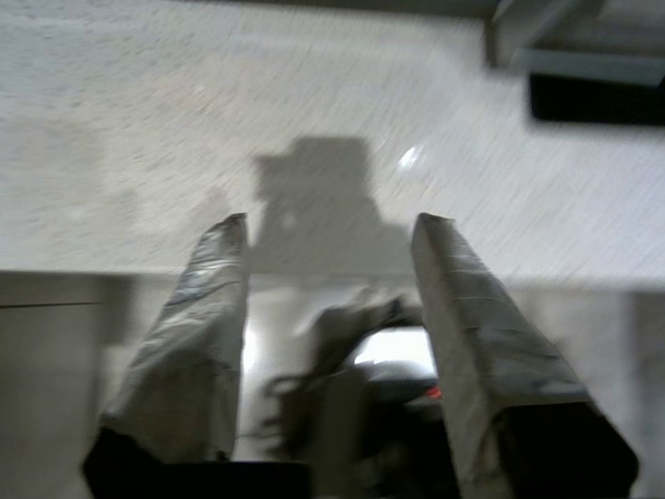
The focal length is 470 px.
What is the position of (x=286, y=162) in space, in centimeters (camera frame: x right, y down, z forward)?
(-2.8, -5.1, 28.0)

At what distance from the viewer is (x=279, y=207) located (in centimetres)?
27.7

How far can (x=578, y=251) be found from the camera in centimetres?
30.9

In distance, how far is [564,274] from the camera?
30.7cm

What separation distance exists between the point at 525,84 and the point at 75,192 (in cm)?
28.2

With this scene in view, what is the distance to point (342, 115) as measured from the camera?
11.37 inches

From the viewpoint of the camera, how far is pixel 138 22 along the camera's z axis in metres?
0.269

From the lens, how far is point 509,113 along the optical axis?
308 mm

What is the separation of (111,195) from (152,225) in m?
0.028

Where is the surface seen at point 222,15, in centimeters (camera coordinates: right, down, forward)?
(-6.6, -14.1, 28.0)

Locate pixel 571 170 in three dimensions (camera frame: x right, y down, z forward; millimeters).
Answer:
(149, -50, 312)

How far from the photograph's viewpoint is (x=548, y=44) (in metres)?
0.293

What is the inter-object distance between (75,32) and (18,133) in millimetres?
67

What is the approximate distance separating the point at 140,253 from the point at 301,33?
163 mm

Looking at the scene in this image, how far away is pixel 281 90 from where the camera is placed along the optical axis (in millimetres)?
283

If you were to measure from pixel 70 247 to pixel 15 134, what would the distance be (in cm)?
7.2

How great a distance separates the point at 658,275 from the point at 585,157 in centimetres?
8.8

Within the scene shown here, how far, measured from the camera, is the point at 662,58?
30.8 centimetres
